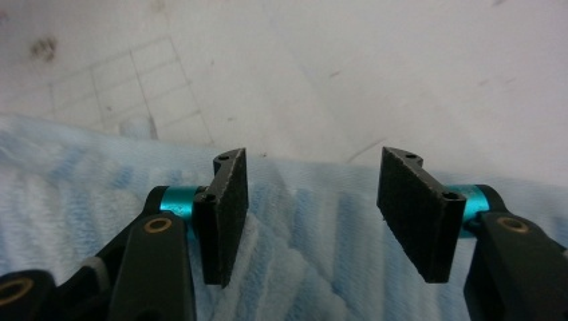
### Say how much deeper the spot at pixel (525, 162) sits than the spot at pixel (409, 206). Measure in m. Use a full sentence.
The additional distance from the camera to the spot at pixel (525, 162), beyond the spot at pixel (409, 206), is 0.04 metres.

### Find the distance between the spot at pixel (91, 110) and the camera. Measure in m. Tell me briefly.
The depth of the spot at pixel (91, 110) is 0.15 metres.

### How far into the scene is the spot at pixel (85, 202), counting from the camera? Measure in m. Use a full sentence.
From the lens, the spot at pixel (85, 202) is about 0.11 metres away.

